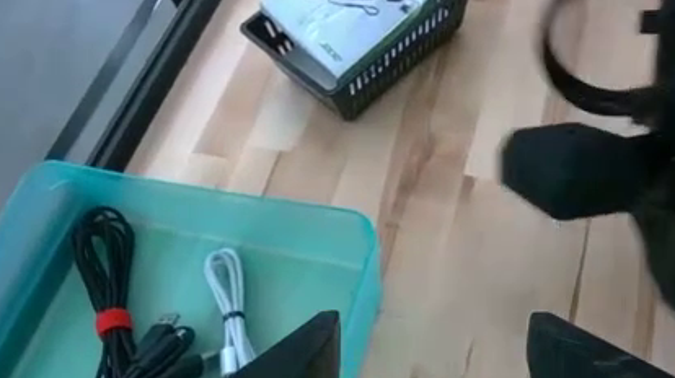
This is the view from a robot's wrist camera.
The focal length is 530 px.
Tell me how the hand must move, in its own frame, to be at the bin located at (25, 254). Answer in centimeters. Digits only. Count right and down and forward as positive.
[-25.6, 7.3, 23.3]

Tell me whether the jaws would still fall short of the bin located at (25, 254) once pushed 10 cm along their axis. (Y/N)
Y

